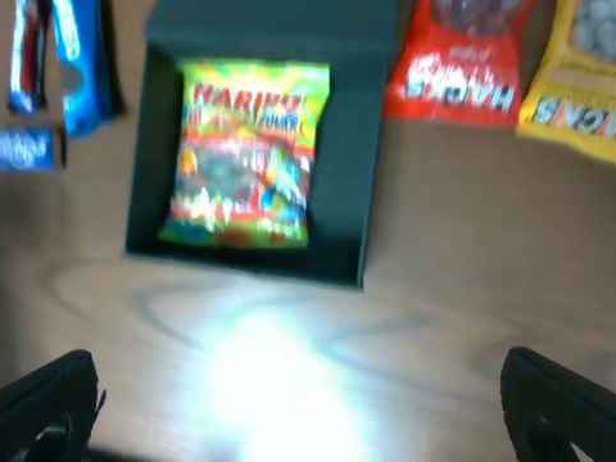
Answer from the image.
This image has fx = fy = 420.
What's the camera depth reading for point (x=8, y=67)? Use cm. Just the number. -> 43.4
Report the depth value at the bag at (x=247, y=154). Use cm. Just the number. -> 37.8
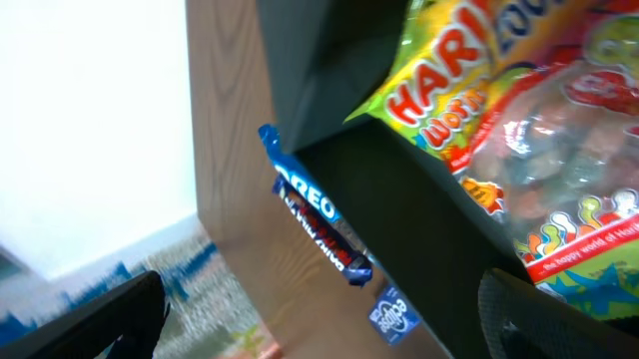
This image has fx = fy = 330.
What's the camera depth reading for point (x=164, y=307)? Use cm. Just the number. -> 9.8
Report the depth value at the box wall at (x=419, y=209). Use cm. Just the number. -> 19.6
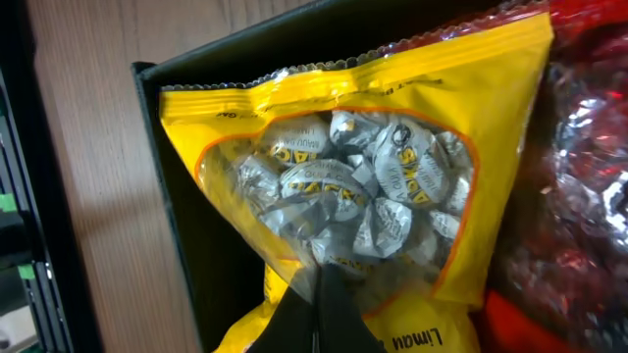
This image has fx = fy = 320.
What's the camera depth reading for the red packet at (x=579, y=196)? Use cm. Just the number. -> 7.9
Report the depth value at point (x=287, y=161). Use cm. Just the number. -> 9.5
